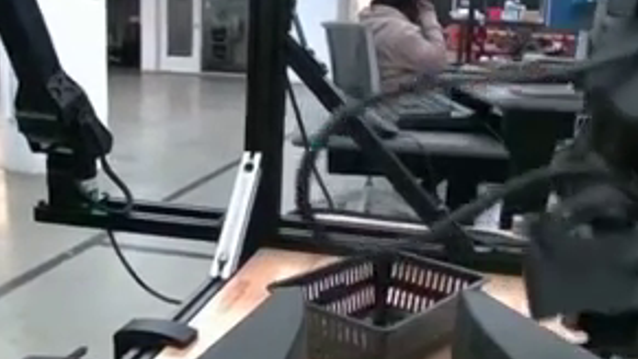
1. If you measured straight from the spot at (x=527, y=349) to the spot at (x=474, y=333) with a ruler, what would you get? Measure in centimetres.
About 0.9 centimetres.
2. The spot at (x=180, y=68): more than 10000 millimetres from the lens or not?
No.
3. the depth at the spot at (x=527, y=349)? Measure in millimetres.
About 82 millimetres.
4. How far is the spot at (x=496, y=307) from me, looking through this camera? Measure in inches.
About 3.7 inches.
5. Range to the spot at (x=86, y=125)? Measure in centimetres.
About 85.6 centimetres.
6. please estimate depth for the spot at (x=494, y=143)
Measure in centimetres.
About 123.0 centimetres.
